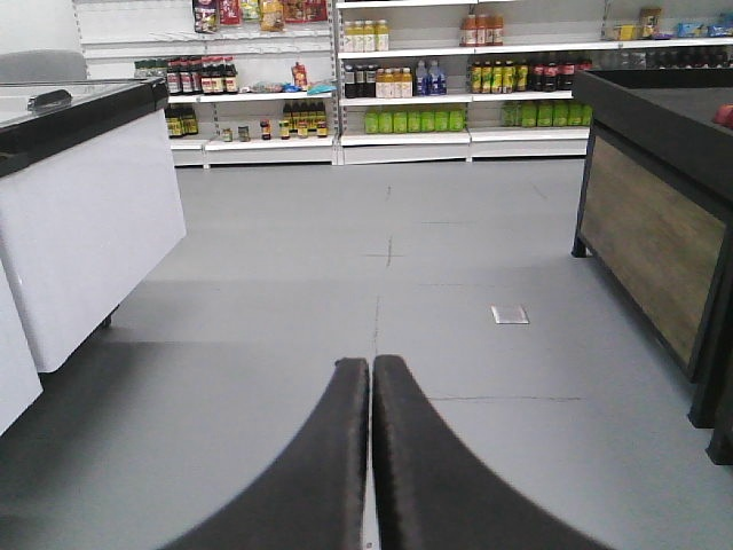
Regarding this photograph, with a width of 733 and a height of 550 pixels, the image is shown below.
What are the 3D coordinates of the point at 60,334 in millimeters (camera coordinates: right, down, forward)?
(-674, 172, 1260)

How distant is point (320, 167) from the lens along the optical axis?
153.22 inches

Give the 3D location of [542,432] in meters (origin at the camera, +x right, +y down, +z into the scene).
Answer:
(0.459, 0.458, 1.474)

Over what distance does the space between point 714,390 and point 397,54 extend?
9.498 ft

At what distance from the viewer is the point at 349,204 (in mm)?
3184

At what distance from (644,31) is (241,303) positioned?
3.256 meters

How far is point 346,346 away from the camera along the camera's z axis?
73.62 inches

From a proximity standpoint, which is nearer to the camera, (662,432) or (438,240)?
(662,432)

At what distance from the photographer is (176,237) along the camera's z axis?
1877 millimetres

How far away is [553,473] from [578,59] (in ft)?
10.750

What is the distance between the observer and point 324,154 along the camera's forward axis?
3943mm

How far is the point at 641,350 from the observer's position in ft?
5.863

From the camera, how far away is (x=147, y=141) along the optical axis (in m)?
1.653

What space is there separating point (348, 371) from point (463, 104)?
13.388 feet

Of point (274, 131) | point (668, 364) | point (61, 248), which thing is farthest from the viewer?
point (274, 131)

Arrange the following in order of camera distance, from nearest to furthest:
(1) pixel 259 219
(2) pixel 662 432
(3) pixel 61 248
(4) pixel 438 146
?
(3) pixel 61 248 < (2) pixel 662 432 < (1) pixel 259 219 < (4) pixel 438 146

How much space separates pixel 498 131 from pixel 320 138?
1260 millimetres

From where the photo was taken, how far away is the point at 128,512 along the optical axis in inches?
50.73

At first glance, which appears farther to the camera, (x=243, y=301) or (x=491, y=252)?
(x=491, y=252)

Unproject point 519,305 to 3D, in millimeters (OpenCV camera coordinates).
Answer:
(566, 180, 2076)

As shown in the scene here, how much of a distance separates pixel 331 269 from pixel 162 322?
71.3 centimetres

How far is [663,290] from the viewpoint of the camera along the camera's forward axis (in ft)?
5.380

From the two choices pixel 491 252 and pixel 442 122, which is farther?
pixel 442 122
